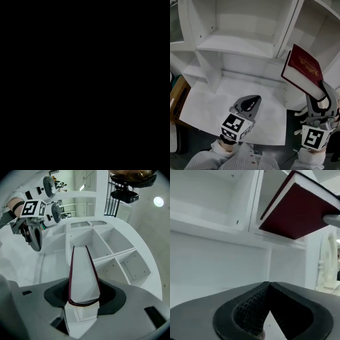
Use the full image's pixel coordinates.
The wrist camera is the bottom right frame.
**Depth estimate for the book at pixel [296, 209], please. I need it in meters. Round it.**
Approximately 0.18 meters

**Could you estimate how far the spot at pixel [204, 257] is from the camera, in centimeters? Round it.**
Approximately 41 centimeters

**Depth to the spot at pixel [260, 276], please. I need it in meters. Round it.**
Approximately 0.57 meters

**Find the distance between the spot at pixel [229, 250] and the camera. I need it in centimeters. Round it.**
Approximately 47 centimeters

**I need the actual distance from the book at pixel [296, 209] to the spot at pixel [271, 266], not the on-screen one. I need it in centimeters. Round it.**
Approximately 43 centimeters

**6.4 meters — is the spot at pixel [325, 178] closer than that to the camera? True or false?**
True

